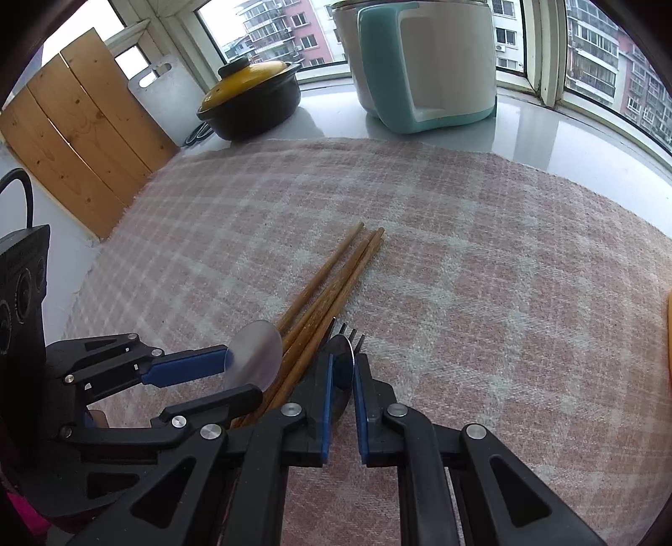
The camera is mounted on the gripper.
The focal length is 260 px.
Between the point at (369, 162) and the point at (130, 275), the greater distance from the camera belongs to the point at (130, 275).
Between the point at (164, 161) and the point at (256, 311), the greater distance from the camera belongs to the point at (164, 161).
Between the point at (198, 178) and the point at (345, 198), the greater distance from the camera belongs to the point at (198, 178).
